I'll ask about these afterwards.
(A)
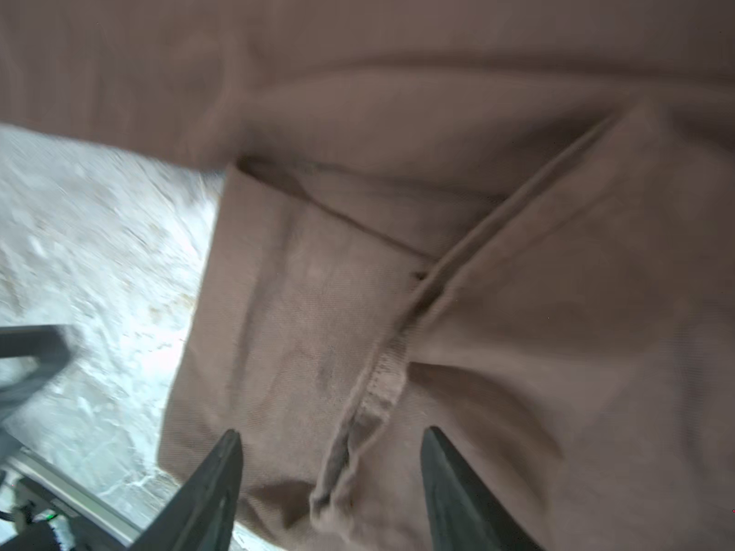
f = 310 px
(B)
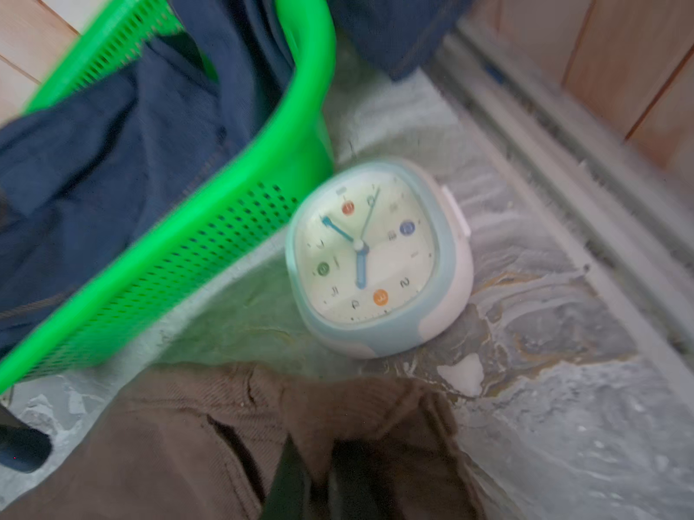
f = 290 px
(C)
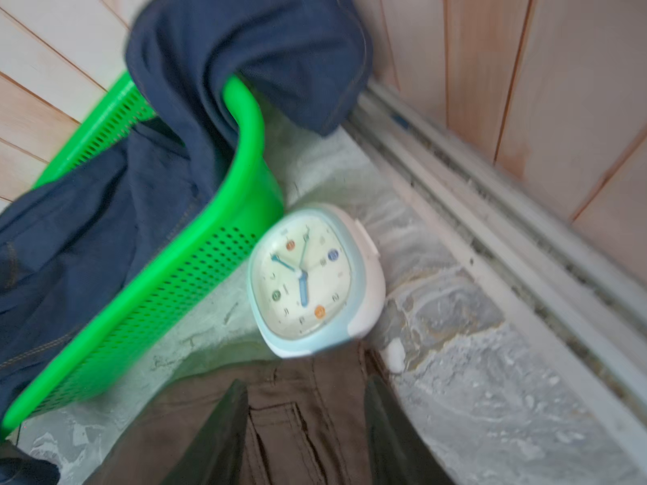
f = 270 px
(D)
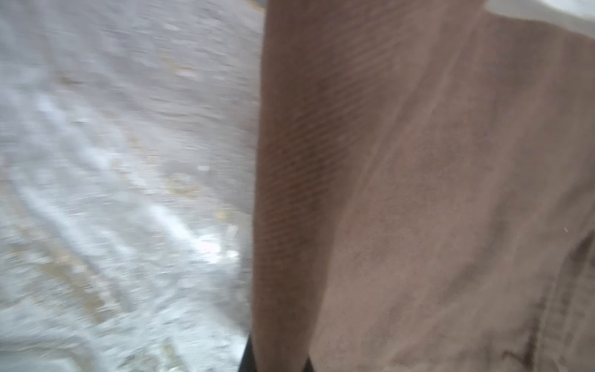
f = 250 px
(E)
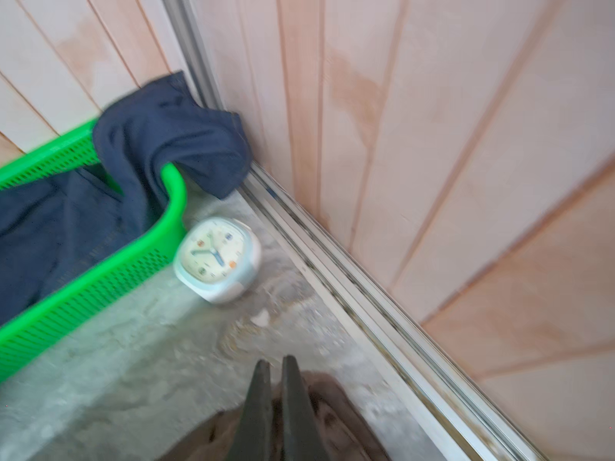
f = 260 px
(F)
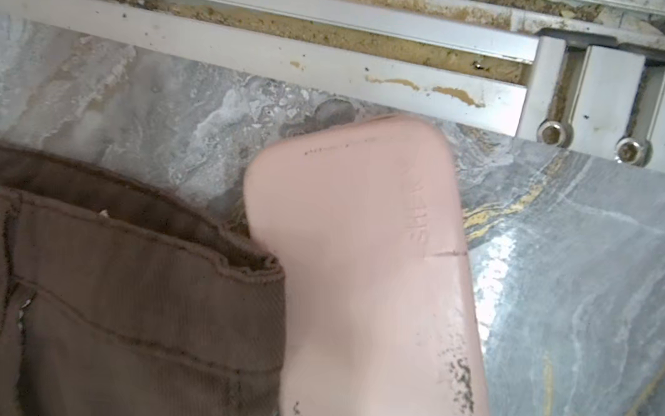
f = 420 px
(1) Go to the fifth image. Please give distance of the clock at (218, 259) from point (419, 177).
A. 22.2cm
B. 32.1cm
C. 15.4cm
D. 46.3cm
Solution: A. 22.2cm
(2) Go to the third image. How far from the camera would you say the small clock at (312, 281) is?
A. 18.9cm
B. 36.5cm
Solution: A. 18.9cm
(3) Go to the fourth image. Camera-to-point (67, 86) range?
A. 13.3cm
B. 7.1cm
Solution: A. 13.3cm
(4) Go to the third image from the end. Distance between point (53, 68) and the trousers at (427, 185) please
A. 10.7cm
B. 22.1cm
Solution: B. 22.1cm
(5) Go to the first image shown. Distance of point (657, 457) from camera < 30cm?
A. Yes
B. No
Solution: A. Yes
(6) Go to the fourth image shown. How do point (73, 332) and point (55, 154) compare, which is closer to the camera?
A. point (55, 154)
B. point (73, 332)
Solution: A. point (55, 154)
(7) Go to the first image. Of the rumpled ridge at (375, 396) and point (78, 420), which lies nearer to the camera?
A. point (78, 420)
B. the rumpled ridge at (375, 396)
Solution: B. the rumpled ridge at (375, 396)
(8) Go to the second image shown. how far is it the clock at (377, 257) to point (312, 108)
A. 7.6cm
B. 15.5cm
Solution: A. 7.6cm
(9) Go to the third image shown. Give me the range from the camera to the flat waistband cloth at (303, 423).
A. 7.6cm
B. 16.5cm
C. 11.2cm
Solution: B. 16.5cm
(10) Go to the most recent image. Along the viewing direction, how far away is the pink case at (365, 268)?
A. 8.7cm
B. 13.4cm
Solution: B. 13.4cm
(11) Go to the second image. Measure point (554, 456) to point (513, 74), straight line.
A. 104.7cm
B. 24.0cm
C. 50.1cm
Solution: B. 24.0cm
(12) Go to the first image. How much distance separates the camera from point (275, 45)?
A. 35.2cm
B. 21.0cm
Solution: B. 21.0cm
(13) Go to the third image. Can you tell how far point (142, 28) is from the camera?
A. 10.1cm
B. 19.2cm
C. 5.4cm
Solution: B. 19.2cm
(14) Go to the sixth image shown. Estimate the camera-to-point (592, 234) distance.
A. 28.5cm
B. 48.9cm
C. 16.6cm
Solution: C. 16.6cm
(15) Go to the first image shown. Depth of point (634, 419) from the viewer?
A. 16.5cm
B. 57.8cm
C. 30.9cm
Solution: A. 16.5cm
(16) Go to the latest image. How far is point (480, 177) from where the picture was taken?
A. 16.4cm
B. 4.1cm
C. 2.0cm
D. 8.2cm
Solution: A. 16.4cm
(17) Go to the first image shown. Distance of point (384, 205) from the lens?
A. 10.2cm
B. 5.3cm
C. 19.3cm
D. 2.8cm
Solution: C. 19.3cm
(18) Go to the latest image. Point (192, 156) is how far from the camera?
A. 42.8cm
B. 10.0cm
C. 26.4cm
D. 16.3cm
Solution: D. 16.3cm
